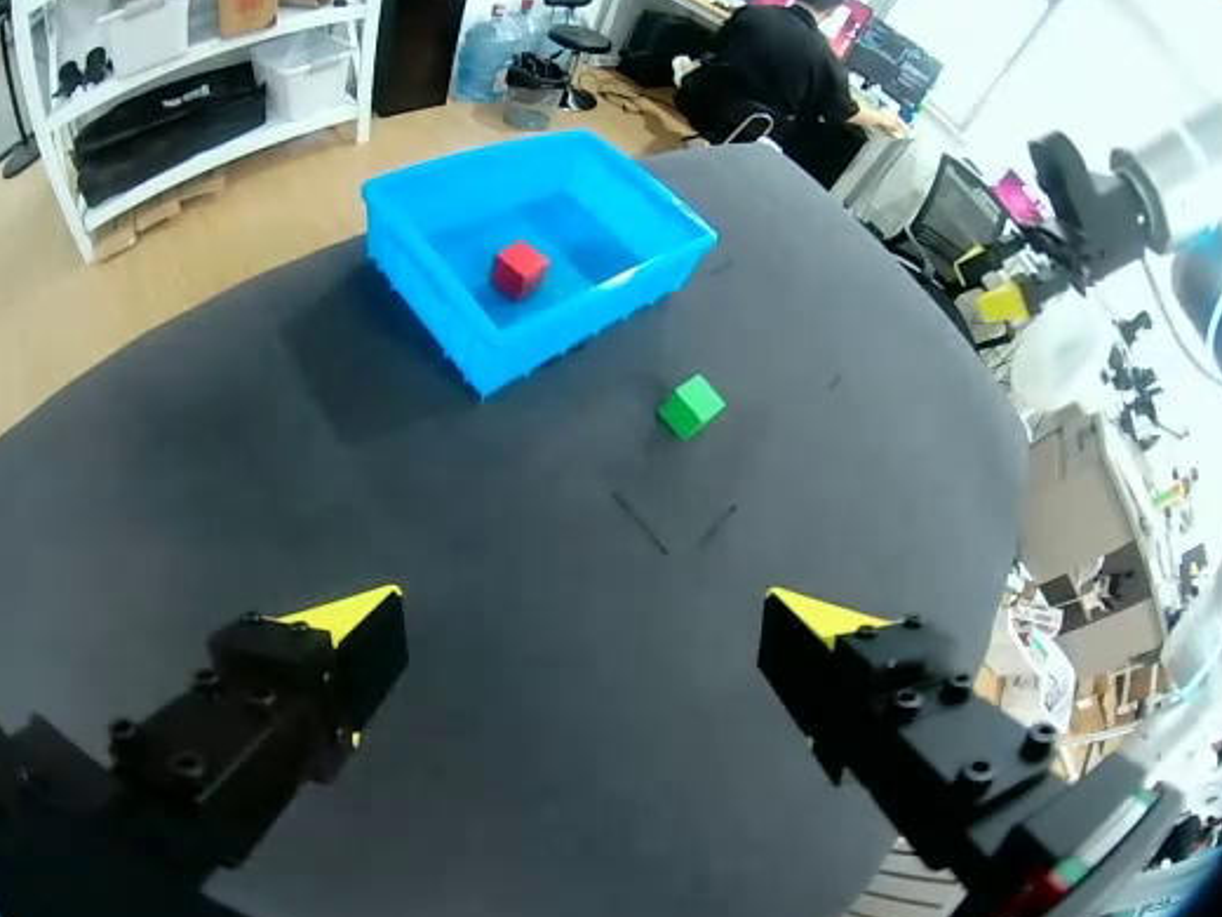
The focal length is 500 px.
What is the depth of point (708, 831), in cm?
21.4
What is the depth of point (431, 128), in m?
1.637
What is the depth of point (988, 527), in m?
0.420
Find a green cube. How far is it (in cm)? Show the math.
Location: (692, 405)
Edges: (670, 429), (710, 389)
Apparent span = sqrt((710 - 670)**2 + (429 - 389)**2) = 57 px
Real span ~ 4.0 cm
Distance from the camera = focal length * real span / apparent span = 500 * 4.0 / 57 = 35.1 cm
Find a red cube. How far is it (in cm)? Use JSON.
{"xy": [520, 264], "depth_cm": 34.1}
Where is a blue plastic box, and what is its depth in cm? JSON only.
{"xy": [619, 238], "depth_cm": 43.7}
